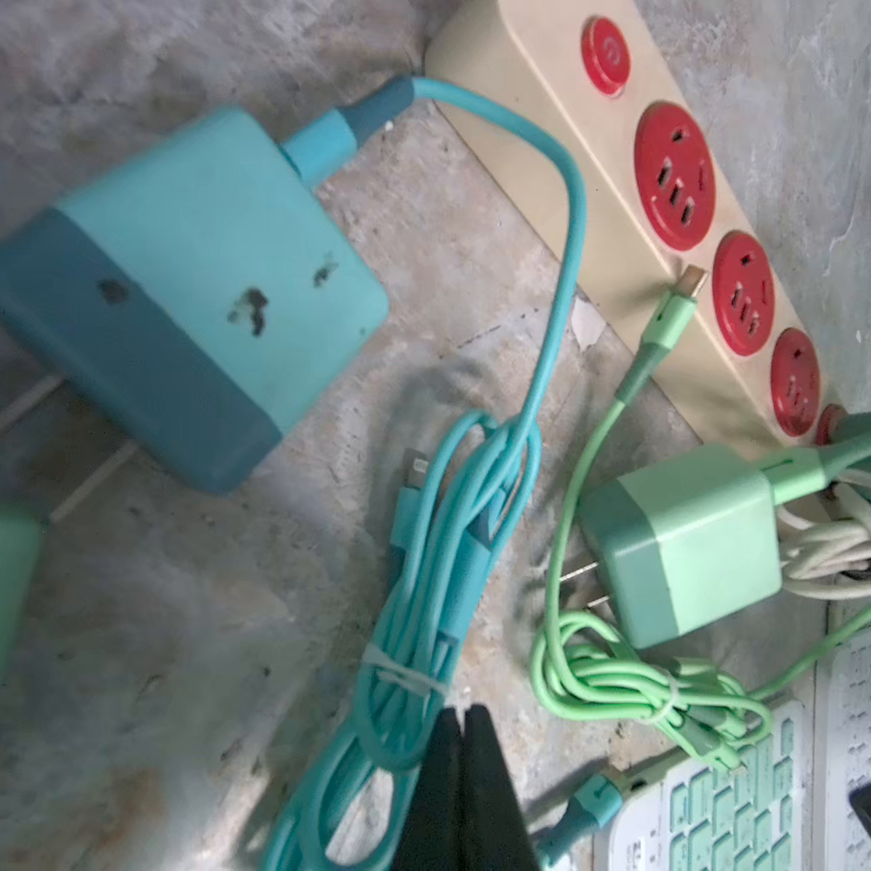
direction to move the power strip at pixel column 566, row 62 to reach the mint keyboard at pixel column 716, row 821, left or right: right
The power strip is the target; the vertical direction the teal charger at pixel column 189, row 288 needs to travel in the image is up.
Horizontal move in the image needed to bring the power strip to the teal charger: left.
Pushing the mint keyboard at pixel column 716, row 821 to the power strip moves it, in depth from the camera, closer
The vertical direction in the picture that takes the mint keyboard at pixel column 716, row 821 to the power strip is up.
